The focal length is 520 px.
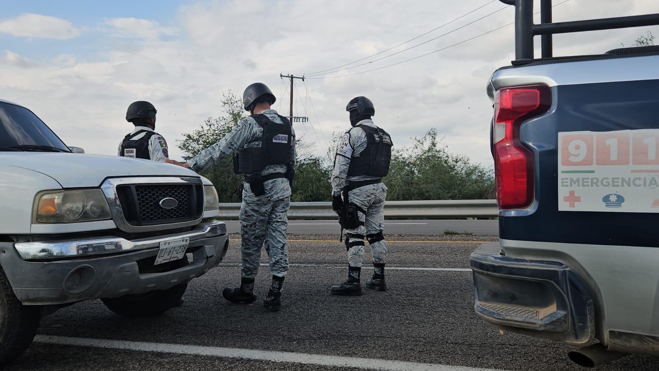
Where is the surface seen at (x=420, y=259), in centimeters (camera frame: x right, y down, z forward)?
(122, 99, 694)

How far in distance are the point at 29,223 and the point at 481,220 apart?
1152 centimetres

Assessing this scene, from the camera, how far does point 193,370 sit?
3.03 metres

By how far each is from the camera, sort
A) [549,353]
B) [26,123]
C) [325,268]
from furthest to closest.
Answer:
[325,268] > [26,123] > [549,353]

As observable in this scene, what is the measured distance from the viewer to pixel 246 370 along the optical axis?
3006mm

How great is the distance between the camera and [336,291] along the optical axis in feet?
16.3

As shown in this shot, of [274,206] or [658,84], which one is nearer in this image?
[658,84]

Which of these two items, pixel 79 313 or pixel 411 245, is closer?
pixel 79 313

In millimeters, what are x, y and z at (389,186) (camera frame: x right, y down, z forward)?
(2175, 22, 18859)

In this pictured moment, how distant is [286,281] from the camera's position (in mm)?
5637

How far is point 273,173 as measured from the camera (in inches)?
183

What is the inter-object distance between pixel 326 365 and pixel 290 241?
6205mm

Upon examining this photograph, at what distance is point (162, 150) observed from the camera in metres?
4.93

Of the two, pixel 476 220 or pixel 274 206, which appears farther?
pixel 476 220

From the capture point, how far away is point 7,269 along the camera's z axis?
109 inches

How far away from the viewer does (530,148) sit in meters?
2.06

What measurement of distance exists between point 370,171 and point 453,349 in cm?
232

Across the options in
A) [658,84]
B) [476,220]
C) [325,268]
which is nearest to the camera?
[658,84]

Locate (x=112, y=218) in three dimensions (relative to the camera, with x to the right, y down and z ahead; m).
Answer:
(-1.26, 0.19, 3.02)

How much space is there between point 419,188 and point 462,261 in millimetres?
12063

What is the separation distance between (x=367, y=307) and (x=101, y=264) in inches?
92.3

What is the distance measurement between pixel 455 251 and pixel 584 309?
18.9 ft

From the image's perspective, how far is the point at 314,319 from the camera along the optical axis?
4.13 meters
